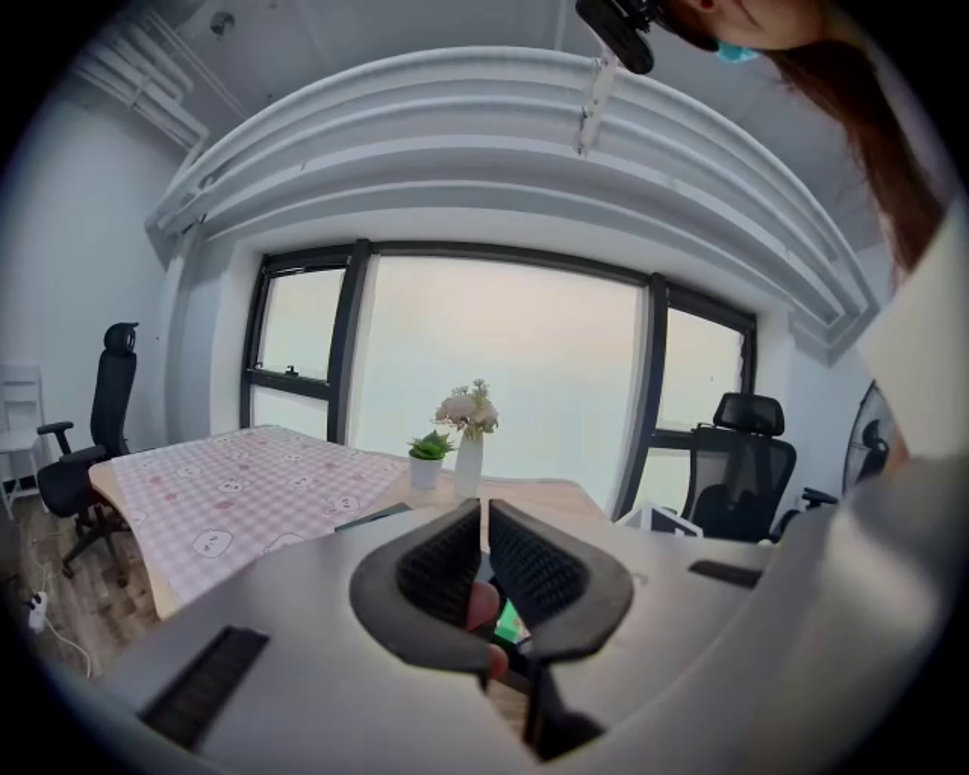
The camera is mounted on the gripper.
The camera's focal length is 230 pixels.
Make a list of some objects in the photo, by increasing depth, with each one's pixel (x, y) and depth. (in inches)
white flower vase: [468, 465]; 24.5 in
white flower vase: [426, 474]; 24.8 in
green potted plant: [427, 453]; 24.9 in

